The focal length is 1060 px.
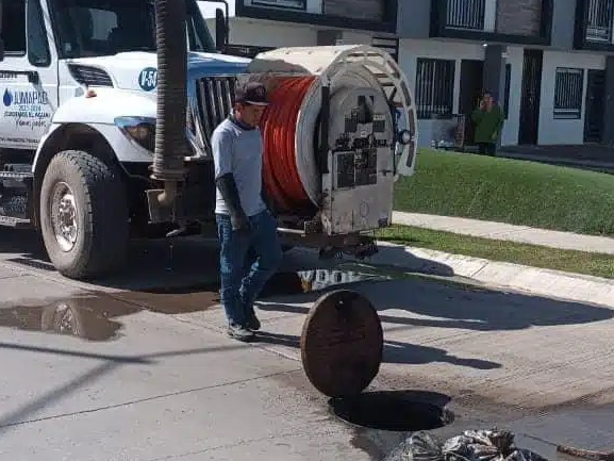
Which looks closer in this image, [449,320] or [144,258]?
[449,320]

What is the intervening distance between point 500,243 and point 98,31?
5274 millimetres

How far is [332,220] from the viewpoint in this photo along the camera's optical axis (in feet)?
29.0

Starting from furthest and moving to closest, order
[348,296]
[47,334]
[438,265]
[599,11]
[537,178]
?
[599,11]
[537,178]
[438,265]
[47,334]
[348,296]

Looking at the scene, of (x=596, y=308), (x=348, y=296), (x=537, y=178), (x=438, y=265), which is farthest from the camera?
(x=537, y=178)

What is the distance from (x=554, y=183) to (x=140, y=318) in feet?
26.6

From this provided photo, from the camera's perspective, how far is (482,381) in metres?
7.10

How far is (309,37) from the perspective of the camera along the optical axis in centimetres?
2431

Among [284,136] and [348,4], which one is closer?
[284,136]

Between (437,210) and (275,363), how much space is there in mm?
8301

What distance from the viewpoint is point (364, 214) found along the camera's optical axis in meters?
9.18

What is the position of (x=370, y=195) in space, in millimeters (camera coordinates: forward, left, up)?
(9219, -547, 302)

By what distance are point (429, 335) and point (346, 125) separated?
1920 millimetres

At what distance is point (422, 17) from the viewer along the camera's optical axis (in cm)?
2644

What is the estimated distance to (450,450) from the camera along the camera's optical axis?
5.20 meters

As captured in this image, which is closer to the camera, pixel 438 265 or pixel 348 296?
pixel 348 296

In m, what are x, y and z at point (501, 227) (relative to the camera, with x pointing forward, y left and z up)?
(14.13, -2.55, 0.04)

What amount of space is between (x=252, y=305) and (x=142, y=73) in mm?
2659

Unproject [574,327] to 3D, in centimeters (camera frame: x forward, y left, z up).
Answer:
(899, -222, -81)

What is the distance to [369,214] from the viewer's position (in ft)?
30.4

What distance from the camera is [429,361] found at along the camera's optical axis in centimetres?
759

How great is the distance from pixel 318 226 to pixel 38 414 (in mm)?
3415

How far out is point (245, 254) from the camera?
8.02 metres
